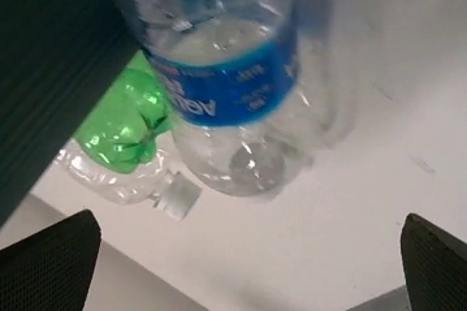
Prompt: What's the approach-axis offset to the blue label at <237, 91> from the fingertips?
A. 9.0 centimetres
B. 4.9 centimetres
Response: B

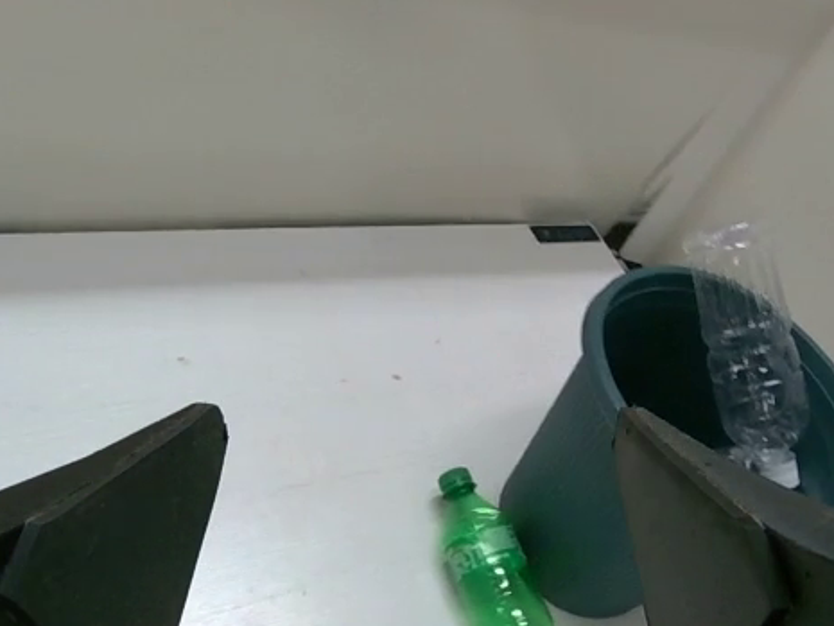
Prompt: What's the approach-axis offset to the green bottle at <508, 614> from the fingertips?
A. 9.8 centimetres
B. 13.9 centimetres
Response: A

